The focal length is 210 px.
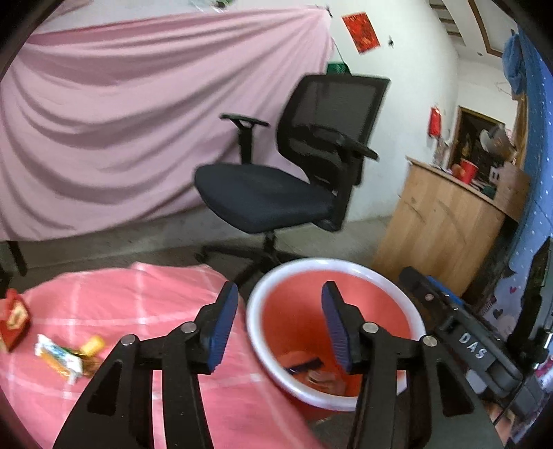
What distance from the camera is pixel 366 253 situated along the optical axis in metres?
1.383

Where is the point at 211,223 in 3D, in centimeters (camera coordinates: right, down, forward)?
(-35.8, -4.9, 110.3)

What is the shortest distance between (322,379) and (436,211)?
1.973ft

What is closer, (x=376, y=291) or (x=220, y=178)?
(x=376, y=291)

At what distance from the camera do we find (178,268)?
0.292 m

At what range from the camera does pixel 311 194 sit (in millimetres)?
647

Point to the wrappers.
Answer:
(60,357)

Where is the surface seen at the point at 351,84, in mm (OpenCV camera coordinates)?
(275, -552, 613)

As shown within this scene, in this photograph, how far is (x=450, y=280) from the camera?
518 mm

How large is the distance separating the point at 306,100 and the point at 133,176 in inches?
30.95

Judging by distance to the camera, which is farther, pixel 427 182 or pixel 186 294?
pixel 427 182

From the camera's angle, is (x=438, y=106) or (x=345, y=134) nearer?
(x=345, y=134)

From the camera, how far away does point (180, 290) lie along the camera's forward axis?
0.250 metres

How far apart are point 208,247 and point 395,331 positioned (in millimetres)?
894

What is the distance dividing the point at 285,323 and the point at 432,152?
3.020m

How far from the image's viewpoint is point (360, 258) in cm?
131.3

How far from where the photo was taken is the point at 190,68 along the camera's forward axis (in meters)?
0.621

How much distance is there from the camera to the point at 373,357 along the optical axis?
0.201 ft
